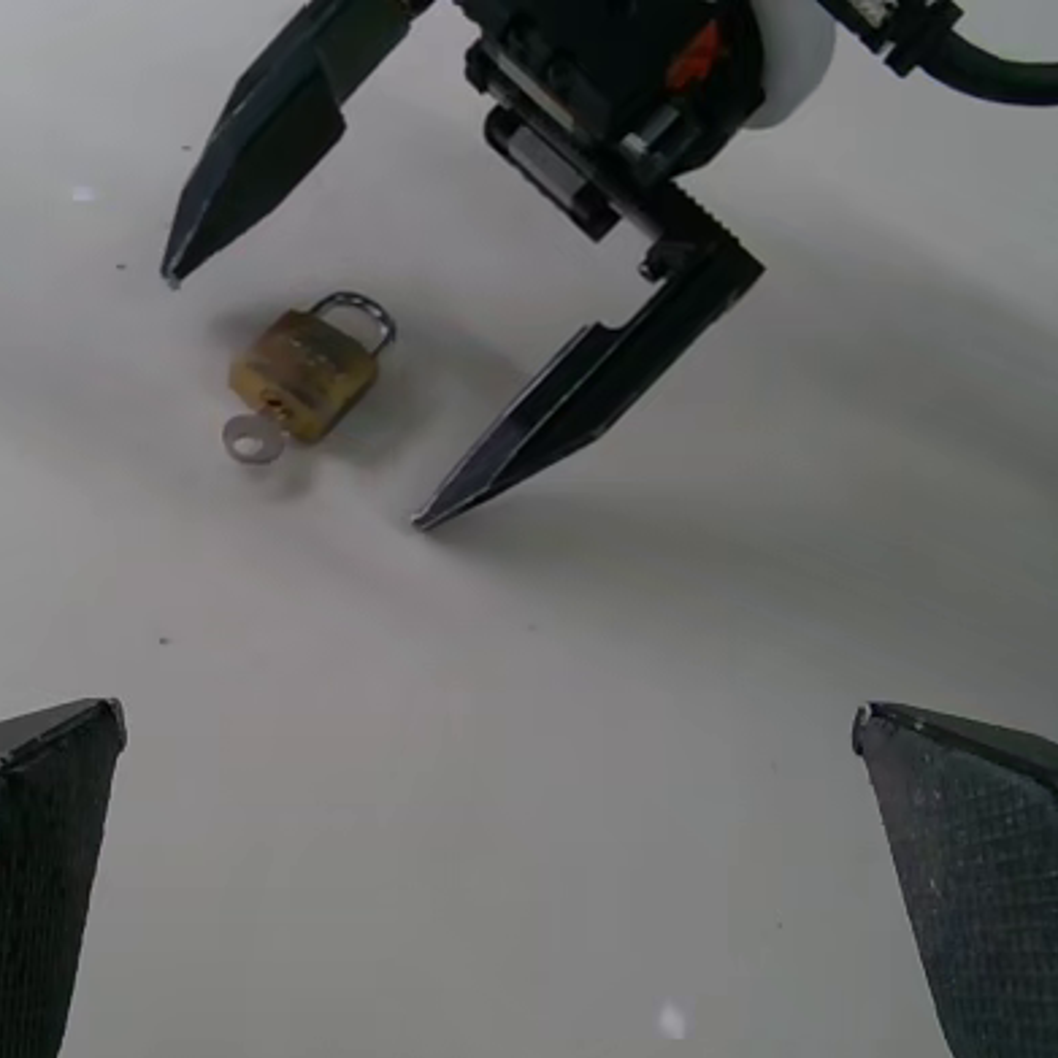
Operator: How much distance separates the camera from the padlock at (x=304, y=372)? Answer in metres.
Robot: 0.221 m
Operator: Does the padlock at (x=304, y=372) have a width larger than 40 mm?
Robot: No
